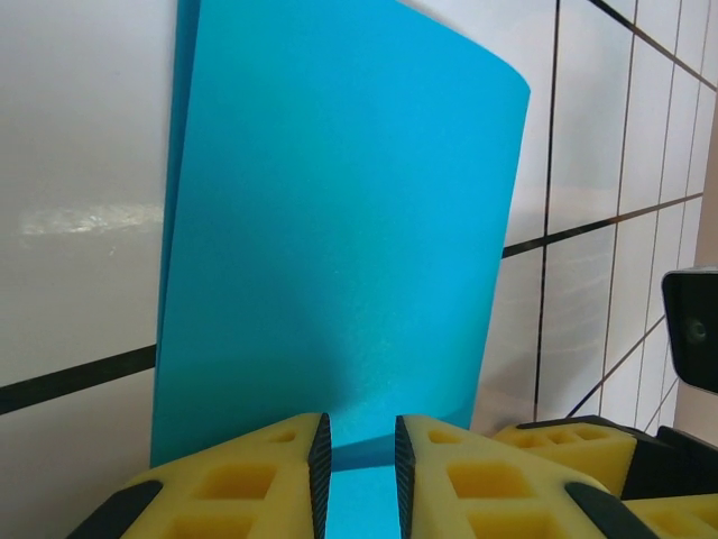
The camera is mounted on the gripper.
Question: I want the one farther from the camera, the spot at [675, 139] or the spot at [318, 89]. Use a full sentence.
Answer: In terms of distance to the camera, between the spot at [675, 139] and the spot at [318, 89] the larger belongs to the spot at [675, 139].

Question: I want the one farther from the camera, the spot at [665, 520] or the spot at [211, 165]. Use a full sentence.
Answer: In terms of distance to the camera, between the spot at [665, 520] and the spot at [211, 165] the larger belongs to the spot at [665, 520].

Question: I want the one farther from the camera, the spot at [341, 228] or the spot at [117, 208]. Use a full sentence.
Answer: In terms of distance to the camera, between the spot at [341, 228] and the spot at [117, 208] the larger belongs to the spot at [341, 228].

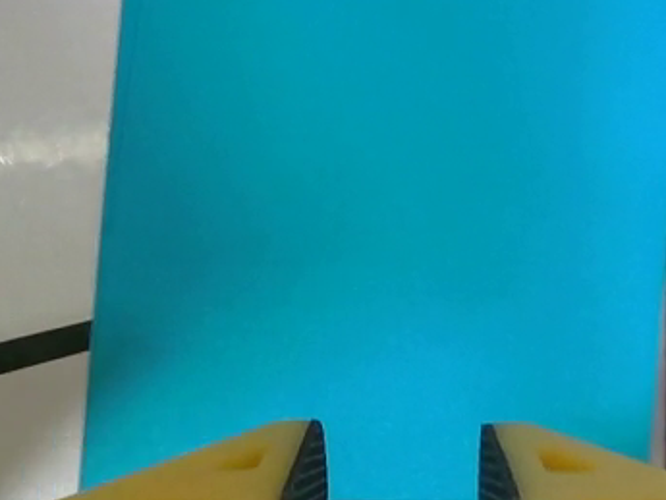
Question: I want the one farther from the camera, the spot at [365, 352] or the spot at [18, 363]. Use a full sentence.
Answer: In terms of distance to the camera, between the spot at [365, 352] and the spot at [18, 363] the larger belongs to the spot at [365, 352].

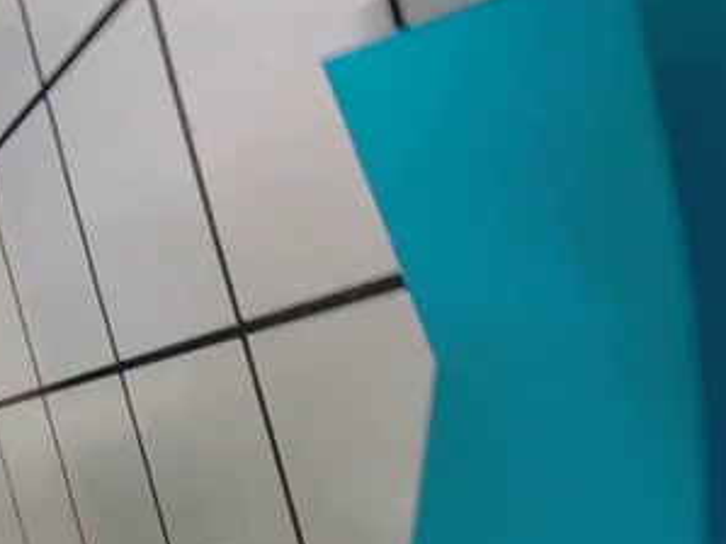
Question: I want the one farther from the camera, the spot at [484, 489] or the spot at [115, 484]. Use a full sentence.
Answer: In terms of distance to the camera, between the spot at [484, 489] and the spot at [115, 484] the larger belongs to the spot at [115, 484].

